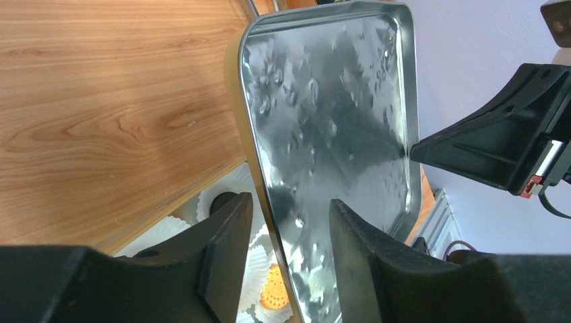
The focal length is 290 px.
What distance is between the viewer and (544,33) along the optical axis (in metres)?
0.545

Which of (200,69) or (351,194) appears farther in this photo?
(200,69)

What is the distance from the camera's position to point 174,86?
30.9cm

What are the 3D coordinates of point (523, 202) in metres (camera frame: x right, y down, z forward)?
(0.548, 0.089, 0.676)

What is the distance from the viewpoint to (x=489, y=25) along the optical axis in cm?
58.8

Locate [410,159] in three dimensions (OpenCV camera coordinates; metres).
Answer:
(0.107, -0.005, 0.259)

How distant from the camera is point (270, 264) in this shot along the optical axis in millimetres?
321

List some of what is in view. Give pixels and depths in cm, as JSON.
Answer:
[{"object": "orange cookie", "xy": [274, 289], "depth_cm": 32.4}]

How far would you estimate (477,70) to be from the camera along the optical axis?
631 millimetres

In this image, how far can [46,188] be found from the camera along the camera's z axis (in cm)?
22.1

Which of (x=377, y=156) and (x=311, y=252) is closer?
(x=311, y=252)

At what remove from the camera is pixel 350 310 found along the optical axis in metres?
0.091

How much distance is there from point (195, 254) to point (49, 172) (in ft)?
0.740

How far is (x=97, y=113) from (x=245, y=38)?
204mm

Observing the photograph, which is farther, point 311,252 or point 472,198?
point 472,198

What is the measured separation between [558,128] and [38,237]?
15.73 inches

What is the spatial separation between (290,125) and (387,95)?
0.116m

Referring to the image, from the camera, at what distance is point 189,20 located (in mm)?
337
